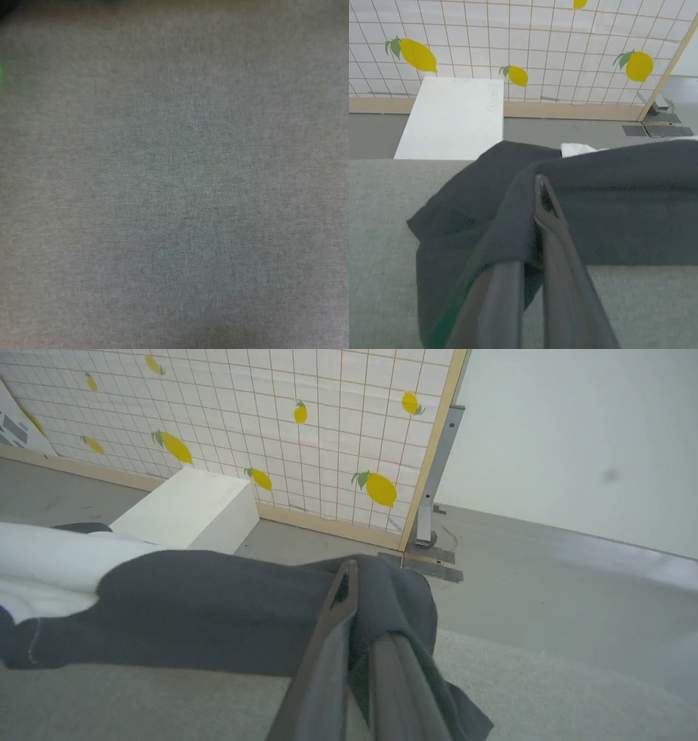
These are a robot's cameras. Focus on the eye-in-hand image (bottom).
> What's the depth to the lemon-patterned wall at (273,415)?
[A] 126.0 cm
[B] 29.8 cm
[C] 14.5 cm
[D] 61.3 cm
D
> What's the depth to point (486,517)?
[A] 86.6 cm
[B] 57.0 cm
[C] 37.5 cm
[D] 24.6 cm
A
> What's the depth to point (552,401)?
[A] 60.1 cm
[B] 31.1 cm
A
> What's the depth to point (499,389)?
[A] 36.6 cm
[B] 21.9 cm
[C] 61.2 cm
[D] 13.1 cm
C
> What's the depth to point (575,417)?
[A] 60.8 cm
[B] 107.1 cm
A
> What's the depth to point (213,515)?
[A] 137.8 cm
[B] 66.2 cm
B
